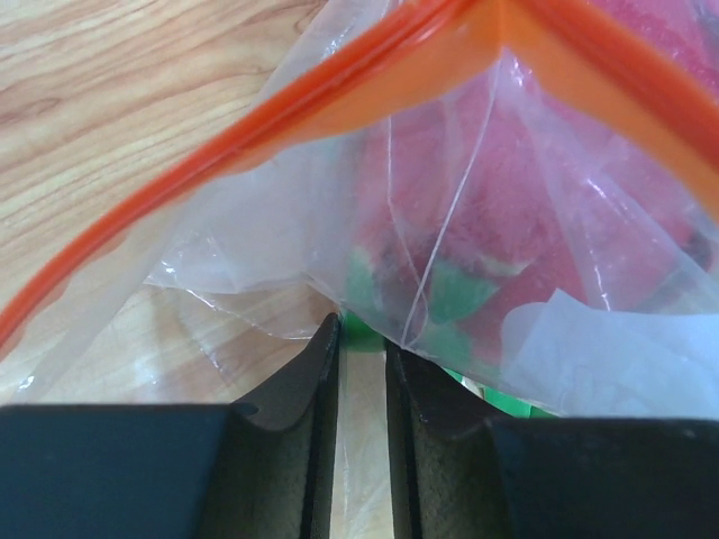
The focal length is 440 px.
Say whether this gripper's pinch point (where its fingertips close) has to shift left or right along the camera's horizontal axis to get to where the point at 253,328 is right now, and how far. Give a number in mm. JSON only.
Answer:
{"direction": "left", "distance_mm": 38}

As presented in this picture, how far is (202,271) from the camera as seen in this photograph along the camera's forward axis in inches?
5.83

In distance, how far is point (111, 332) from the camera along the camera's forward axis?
141mm

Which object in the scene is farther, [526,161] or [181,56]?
[526,161]

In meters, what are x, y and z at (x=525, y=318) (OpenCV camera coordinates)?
(0.063, 0.018, 0.174)

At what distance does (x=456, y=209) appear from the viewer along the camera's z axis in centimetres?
16.6

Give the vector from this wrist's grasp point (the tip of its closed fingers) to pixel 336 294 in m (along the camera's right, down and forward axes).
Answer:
(-0.010, -0.013, 0.007)

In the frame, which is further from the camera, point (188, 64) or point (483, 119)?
point (483, 119)

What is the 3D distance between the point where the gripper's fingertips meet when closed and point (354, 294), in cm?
1.4

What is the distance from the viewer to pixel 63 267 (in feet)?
0.446

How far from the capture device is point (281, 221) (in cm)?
15.6

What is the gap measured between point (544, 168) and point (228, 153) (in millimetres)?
121

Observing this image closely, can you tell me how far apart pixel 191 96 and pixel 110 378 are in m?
0.096

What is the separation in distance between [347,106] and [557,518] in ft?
0.516

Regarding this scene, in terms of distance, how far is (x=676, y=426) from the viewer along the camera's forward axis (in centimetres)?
3.3

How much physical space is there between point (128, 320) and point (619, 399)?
0.196m

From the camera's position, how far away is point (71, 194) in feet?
0.445

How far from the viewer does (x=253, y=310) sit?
0.499ft

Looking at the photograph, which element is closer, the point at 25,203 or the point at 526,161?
the point at 25,203

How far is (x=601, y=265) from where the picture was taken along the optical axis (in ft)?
0.599

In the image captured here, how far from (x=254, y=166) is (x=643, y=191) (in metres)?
0.161

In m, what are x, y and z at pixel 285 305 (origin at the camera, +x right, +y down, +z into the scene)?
(-0.029, 0.012, 0.155)

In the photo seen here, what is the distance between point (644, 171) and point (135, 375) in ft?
0.705

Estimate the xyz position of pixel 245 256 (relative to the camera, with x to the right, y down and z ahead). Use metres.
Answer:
(-0.042, -0.006, 0.153)

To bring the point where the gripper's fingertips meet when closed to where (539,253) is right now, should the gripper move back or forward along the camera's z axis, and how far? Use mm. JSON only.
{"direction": "forward", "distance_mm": 27}
